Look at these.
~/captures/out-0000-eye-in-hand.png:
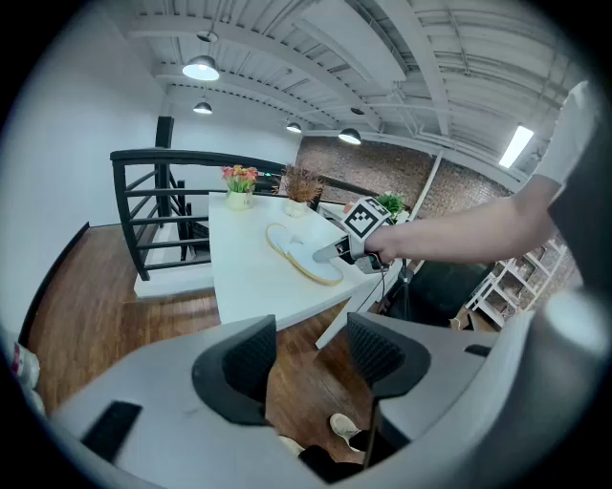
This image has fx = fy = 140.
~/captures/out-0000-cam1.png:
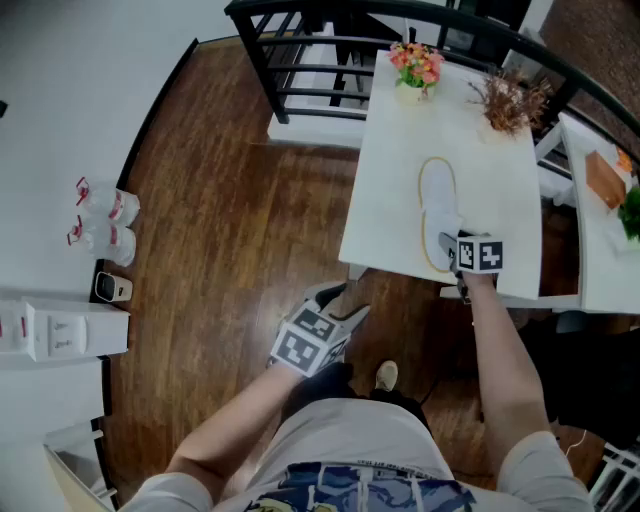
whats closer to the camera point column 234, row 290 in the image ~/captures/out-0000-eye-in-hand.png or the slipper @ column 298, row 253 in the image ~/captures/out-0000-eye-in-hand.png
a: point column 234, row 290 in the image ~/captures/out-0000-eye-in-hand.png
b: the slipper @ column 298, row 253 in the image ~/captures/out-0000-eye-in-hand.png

a

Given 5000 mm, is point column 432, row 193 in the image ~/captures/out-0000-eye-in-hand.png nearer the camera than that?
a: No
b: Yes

b

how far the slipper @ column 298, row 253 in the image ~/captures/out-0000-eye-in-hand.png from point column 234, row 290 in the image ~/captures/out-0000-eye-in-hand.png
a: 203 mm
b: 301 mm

a

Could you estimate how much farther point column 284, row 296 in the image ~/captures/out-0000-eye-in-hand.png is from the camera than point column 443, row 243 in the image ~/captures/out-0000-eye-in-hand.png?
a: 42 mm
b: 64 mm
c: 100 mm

c

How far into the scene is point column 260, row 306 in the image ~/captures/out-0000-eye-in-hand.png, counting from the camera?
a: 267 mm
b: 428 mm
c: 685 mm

a

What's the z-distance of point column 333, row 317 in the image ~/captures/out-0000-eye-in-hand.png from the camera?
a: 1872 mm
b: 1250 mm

b

